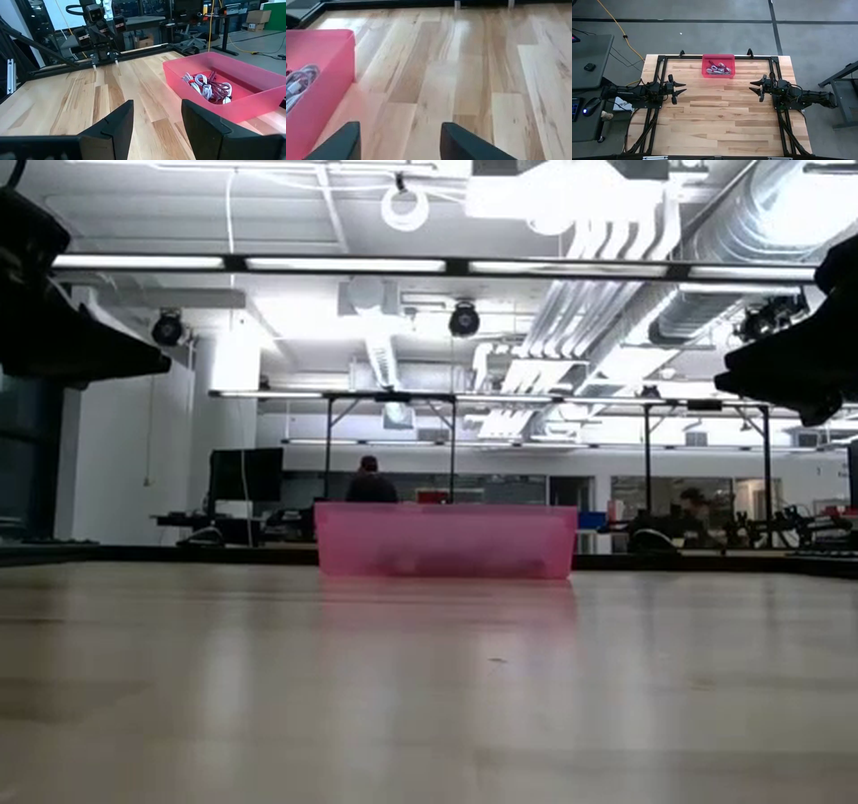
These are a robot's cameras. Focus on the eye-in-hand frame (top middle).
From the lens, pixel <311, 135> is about 13.0 in away.
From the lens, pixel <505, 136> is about 13.4 in away.
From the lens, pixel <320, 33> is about 17.8 in away.
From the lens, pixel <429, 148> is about 12.8 in away.
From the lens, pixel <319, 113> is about 13.5 in away.
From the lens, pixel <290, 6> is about 134.1 in away.
